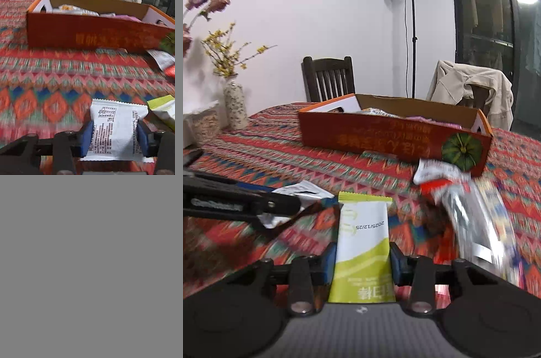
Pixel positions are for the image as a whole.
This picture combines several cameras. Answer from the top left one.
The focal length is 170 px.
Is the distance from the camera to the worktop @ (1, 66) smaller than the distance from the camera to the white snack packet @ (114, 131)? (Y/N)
N.

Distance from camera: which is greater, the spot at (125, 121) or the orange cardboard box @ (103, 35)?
The orange cardboard box @ (103, 35).

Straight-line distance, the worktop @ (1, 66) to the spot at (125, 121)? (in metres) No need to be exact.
0.21 metres.

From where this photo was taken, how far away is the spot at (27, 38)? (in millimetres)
288 millimetres.

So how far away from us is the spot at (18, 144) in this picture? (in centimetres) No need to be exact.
9 centimetres.

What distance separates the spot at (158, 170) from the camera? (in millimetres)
60 millimetres.

